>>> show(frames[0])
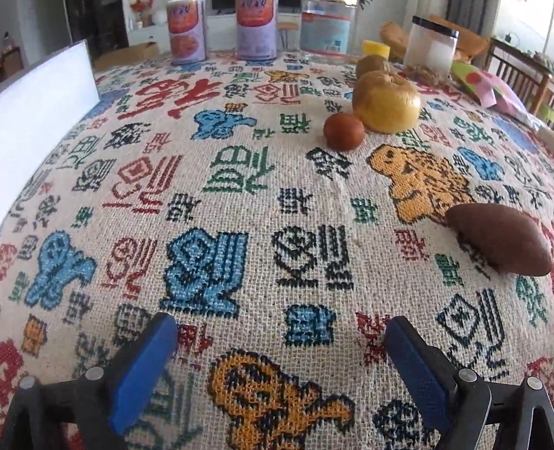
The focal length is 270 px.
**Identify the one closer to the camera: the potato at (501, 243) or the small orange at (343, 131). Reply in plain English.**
Comparing the potato at (501, 243) and the small orange at (343, 131), the smaller distance from the camera belongs to the potato.

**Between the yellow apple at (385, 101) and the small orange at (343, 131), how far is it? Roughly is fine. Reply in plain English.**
The distance separating the small orange at (343, 131) and the yellow apple at (385, 101) is roughly 5 centimetres.

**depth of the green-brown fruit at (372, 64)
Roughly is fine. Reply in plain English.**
The green-brown fruit at (372, 64) has a depth from the camera of 29 centimetres.

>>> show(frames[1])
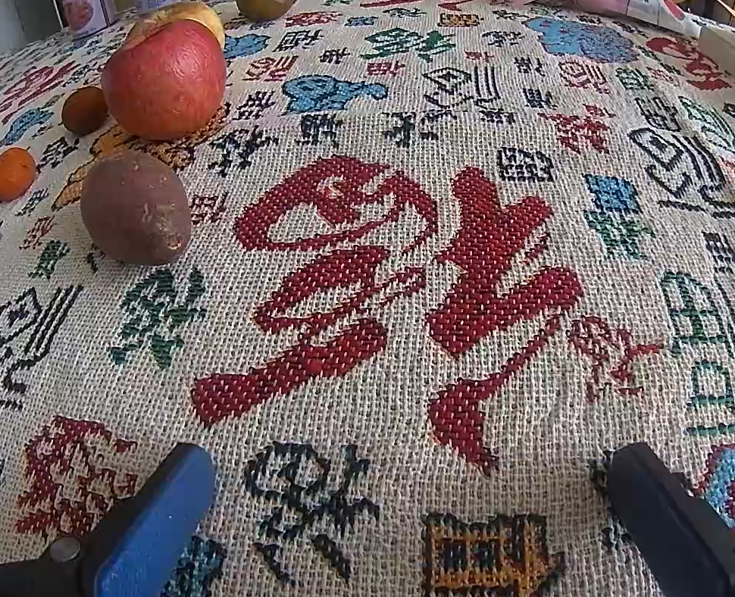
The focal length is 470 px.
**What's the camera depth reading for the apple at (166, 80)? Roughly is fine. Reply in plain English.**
Measured from the camera, the apple at (166, 80) is 19 centimetres away.

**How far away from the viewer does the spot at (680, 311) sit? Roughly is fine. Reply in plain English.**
The estimated depth of the spot at (680, 311) from the camera is 13 centimetres.

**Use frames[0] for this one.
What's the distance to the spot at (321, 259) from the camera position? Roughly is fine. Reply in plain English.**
The estimated depth of the spot at (321, 259) from the camera is 14 centimetres.

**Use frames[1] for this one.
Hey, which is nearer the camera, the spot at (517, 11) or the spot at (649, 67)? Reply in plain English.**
Weighing the spot at (517, 11) against the spot at (649, 67) for camera distance, the nearer is the spot at (649, 67).

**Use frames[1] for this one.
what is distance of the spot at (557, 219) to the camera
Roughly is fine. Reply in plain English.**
The range from the camera to the spot at (557, 219) is 16 centimetres.

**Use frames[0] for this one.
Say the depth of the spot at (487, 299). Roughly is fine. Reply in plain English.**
Seen from the camera, the spot at (487, 299) lies at a depth of 12 centimetres.

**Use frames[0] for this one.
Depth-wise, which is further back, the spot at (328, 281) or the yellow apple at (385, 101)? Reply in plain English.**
Comparing how far the spot at (328, 281) and the yellow apple at (385, 101) are from the camera, the farther is the yellow apple at (385, 101).

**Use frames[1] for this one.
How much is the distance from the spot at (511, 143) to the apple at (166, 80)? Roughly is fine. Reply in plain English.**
The real-world distance between the spot at (511, 143) and the apple at (166, 80) is approximately 16 centimetres.

